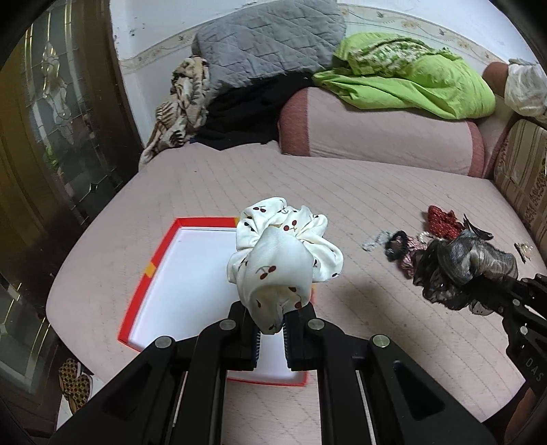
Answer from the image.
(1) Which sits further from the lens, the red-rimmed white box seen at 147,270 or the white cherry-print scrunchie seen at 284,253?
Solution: red-rimmed white box
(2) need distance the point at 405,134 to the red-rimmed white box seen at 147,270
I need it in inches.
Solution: 30.2
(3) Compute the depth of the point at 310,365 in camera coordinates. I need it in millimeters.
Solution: 63
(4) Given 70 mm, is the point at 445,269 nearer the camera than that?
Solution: No
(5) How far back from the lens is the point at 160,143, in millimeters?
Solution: 742
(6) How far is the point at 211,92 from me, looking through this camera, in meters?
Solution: 0.658
